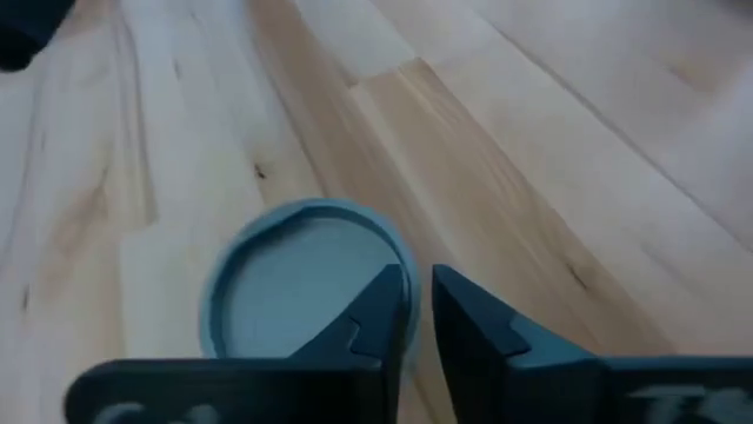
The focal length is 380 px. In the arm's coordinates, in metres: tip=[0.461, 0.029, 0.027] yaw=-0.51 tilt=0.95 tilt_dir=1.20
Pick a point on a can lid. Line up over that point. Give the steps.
Can lid: at (307, 254)
Going straight down, the gripper lands at: (426, 317)
Error right in the picture ≈ -0.035 m
Error up in the picture ≈ 0.013 m
Picture right, in the arm's axes = (cos(yaw), sin(yaw)) = (cos(-0.51), sin(-0.51)) = (0.873, -0.488)
Picture up, in the arm's axes = (-sin(yaw), cos(yaw)) = (0.488, 0.873)
Move = error right · picture right + error up · picture up = -0.035 · (0.873, -0.488) + 0.013 · (0.488, 0.873) = (-0.024, 0.028) m
New position = tip + move = (0.461, 0.029) + (-0.024, 0.028) = (0.437, 0.057) m
Length of the move = √((-0.024)² + 0.028²) = 0.037 m
Lined up to begin with (within 0.02 m)? 0.037 ≥ 0.02, so no
